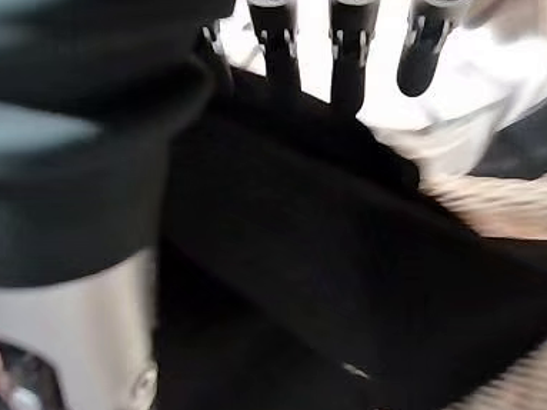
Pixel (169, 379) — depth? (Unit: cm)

17.2 centimetres.

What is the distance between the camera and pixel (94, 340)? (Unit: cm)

7.6 centimetres.

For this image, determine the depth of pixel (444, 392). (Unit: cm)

19.7 centimetres.

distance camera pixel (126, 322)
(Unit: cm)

7.9 centimetres.

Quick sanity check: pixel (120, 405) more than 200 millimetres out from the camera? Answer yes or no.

No.

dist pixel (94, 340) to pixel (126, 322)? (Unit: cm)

0.6 centimetres.

